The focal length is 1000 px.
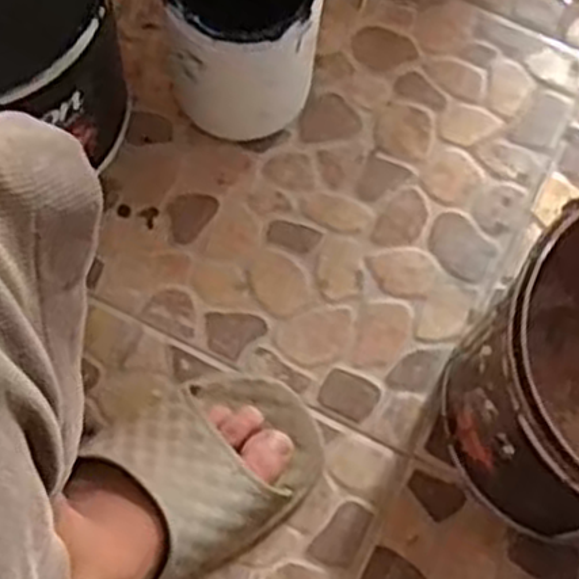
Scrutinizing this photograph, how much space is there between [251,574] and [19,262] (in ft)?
1.330

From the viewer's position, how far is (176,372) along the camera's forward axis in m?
0.676

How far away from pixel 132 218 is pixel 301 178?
12.7cm

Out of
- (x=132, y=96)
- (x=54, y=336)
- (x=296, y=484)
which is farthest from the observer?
(x=132, y=96)

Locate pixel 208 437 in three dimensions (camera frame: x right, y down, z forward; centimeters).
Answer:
(-5.1, 9.2, 62.0)

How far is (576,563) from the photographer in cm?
66.0

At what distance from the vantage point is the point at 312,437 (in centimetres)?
66.5

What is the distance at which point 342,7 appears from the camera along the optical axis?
791 millimetres

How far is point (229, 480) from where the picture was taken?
60.6 centimetres

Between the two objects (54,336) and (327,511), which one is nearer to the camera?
(54,336)

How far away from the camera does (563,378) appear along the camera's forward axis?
608 millimetres

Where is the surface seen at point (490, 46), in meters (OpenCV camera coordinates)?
(0.151, -0.184, 0.782)

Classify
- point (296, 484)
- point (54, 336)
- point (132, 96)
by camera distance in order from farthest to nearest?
1. point (132, 96)
2. point (296, 484)
3. point (54, 336)

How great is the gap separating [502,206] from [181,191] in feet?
0.755

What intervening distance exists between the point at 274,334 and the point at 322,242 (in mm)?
77

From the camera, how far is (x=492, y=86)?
30.29 inches

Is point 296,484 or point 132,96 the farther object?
point 132,96

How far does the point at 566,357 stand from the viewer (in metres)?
0.611

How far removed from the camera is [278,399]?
0.667 m

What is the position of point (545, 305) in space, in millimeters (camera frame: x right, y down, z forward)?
(153, 10, 614)

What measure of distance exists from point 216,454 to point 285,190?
213 mm

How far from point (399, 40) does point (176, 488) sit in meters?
0.396
